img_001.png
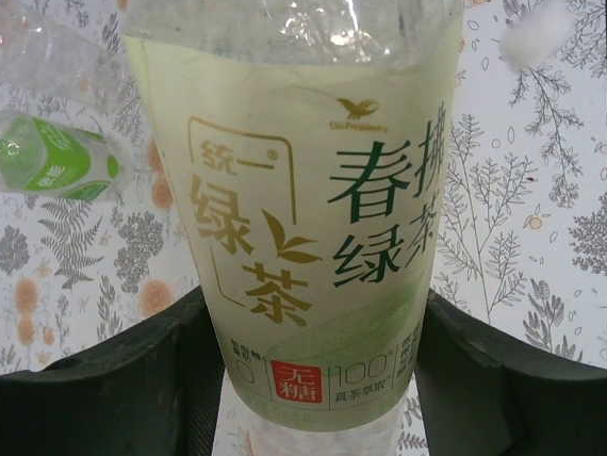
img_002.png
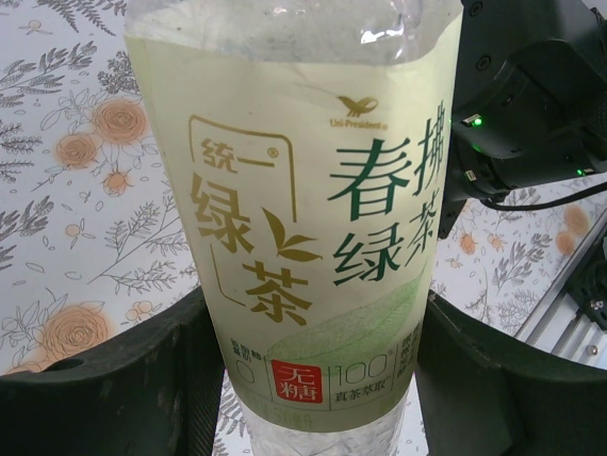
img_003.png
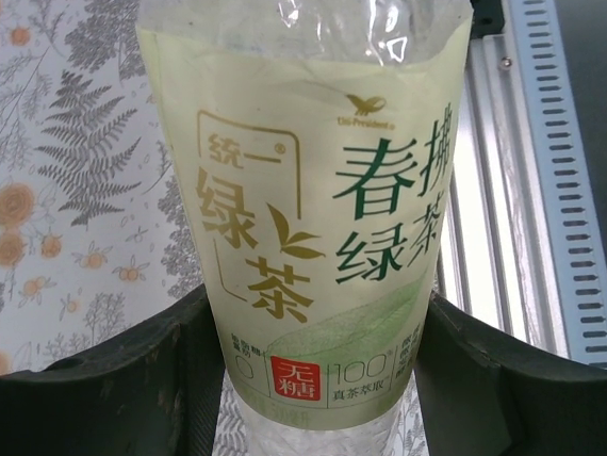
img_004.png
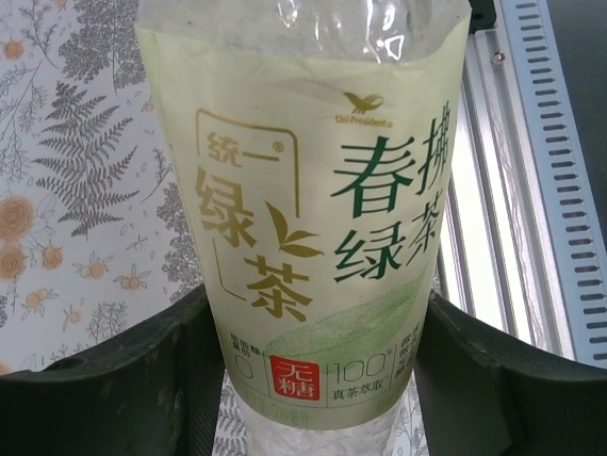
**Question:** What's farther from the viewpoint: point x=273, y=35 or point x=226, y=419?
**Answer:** point x=226, y=419

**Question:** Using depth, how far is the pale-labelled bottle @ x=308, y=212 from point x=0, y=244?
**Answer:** approx. 41.3 centimetres

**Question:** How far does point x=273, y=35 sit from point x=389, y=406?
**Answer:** approx. 10.0 centimetres

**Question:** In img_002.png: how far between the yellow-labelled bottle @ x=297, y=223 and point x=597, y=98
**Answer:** approx. 16.7 centimetres

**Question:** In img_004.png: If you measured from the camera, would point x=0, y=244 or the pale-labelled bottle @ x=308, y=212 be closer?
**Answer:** the pale-labelled bottle @ x=308, y=212

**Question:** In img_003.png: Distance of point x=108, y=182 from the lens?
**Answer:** approx. 37.9 centimetres

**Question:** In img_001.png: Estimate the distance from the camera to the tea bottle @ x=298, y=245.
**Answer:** approx. 7.7 centimetres

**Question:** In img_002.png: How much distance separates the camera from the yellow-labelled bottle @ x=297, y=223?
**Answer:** approx. 7.2 centimetres

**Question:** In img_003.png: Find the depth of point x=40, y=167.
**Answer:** approx. 38.8 centimetres

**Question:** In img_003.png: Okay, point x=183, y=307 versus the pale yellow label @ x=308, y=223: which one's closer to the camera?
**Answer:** the pale yellow label @ x=308, y=223

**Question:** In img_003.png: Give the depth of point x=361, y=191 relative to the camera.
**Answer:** approx. 6.7 centimetres

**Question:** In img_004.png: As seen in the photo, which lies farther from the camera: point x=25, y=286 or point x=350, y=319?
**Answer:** point x=25, y=286

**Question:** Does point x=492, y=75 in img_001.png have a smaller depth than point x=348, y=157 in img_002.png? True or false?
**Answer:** false

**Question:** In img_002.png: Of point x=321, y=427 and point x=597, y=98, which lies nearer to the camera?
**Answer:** point x=321, y=427

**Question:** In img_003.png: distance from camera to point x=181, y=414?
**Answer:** approx. 9.4 centimetres

